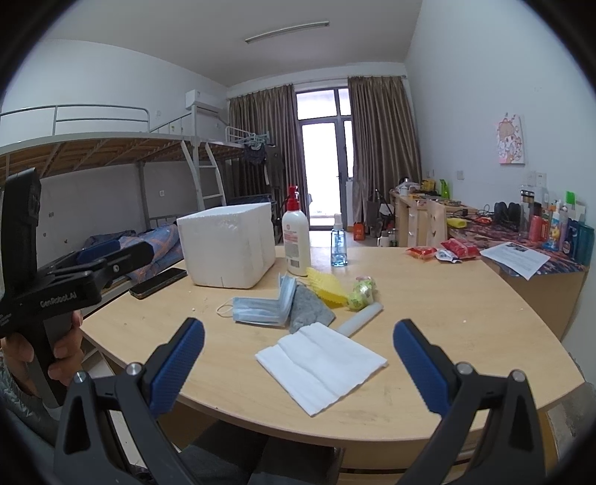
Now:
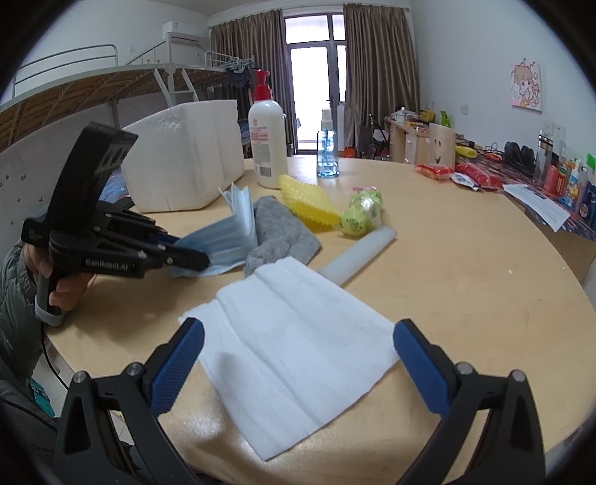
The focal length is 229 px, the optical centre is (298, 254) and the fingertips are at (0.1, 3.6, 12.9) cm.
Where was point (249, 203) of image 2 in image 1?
[292, 290]
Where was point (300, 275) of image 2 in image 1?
[324, 331]
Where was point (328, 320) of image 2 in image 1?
[340, 353]
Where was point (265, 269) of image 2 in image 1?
[305, 328]
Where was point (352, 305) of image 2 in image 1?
[353, 345]
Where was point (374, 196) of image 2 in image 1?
[368, 284]
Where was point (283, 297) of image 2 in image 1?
[315, 342]
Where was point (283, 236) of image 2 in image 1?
[312, 311]
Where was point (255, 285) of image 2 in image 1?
[300, 336]
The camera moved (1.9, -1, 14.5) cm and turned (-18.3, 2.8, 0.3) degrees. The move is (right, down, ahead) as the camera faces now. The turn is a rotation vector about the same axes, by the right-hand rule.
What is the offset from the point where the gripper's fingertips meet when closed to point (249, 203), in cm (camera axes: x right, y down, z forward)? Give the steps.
Match in image 1: (292, 290)
Lens distortion: small
Without the rotation = (292, 290) rotated by (18.3, -2.8, -0.3) degrees = (281, 216)
Disparity in x = 281 − 249 = 32 px
Pixels from centre = 281 − 298 = -17 px
Depth = (focal length × move right − pixels from centre × move ahead) / disparity = (229 × 1.9 − (-17) × 14.5) / 32 = (435.1 − (-246.5)) / 32 = 681.6 / 32 = 21.3 cm
Right of the camera ≈ -4.8 cm
Down from the camera ≈ -4.9 cm
From the fingertips = (right, down, depth) − fingertips = (-4.8, -4.9, 21.3) − (0.1, 3.6, 12.9) = (-4.9, -8.5, 8.4) cm
Between the fingers? no
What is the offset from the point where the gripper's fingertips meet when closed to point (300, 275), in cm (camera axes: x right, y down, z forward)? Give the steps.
Match in image 1: (324, 331)
Lens distortion: too large to triangulate
Estimated depth ≈ 17.1 cm
Right of the camera = (x − centre x) × depth / focal length = (300 − 298) × 17.1 / 229 = 0.1 cm
Down from the camera = (y − centre y) × depth / focal length = (275 − 254) × 17.1 / 229 = 1.6 cm
From the fingertips = (right, down, depth) − fingertips = (0.1, 1.6, 17.1) − (0.1, 3.6, 12.9) = (0.0, -2.0, 4.2) cm
Between the fingers? no
